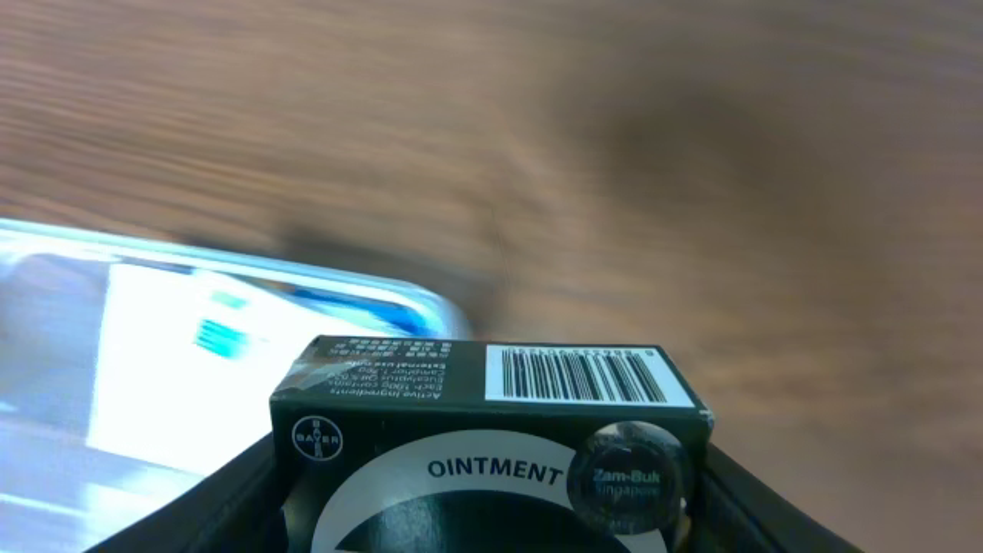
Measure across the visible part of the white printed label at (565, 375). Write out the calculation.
Real span: about 3.0 cm
Edge pixels: (485, 374), (674, 377)
Span in the image = sqrt((674 - 485)^2 + (377 - 374)^2) = 189 px
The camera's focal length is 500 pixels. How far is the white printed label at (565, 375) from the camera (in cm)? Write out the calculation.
Depth = focal length * real span / span in the image = 500 * 3.0 / 189 = 7.9 cm
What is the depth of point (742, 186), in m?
0.274
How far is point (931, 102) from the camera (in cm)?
26.8
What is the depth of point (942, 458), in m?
0.262
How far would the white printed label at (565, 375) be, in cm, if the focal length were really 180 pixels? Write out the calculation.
Depth = focal length * real span / span in the image = 180 * 3.0 / 189 = 2.9 cm
